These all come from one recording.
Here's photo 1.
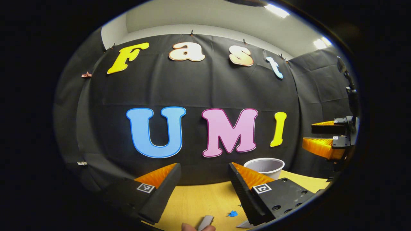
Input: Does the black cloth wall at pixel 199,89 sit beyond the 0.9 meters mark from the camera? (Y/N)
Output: N.
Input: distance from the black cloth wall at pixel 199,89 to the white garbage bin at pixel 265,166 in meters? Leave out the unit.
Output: 0.656
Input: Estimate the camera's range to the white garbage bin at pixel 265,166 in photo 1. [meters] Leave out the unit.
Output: 0.487
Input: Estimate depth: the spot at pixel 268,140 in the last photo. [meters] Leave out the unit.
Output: 0.608
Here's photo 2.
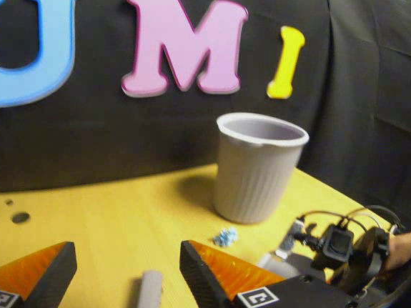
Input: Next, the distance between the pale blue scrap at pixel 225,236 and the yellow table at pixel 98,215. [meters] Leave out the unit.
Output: 0.338
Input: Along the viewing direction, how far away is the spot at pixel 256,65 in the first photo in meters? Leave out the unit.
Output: 0.596
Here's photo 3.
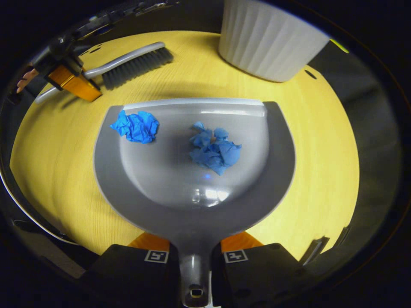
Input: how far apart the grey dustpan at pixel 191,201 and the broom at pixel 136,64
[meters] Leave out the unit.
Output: 0.262
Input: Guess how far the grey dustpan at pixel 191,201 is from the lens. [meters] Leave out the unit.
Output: 0.147
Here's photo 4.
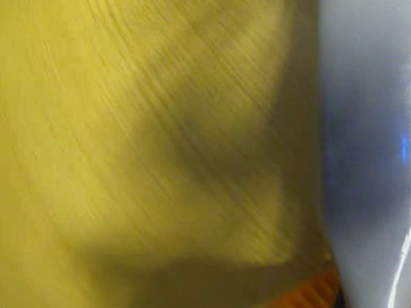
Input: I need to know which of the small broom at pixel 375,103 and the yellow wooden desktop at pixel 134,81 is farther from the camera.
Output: yellow wooden desktop
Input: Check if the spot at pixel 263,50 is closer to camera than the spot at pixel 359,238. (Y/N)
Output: N.
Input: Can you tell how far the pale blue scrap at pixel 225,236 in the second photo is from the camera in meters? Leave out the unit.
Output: 0.541
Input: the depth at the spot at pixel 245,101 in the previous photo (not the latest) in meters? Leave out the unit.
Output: 0.162
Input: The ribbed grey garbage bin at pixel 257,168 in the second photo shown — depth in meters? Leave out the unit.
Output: 0.506
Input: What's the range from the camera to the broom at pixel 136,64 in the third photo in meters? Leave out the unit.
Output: 0.167
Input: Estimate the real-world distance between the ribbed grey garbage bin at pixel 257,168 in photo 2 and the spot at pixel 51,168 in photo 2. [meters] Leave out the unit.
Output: 0.508
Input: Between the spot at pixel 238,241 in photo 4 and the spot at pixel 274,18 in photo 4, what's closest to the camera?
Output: spot at pixel 274,18 in photo 4
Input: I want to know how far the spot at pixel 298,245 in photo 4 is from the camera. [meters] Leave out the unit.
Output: 0.162
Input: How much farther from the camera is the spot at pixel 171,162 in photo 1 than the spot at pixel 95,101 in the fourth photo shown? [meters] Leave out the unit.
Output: 0.300
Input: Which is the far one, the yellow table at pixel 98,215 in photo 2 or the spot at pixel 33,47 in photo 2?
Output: yellow table at pixel 98,215 in photo 2
